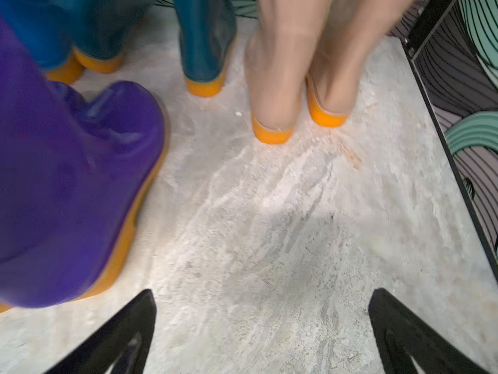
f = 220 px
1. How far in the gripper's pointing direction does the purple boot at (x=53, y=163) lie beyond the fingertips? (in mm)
64
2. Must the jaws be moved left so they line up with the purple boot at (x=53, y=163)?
Yes
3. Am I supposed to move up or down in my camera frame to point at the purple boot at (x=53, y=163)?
up
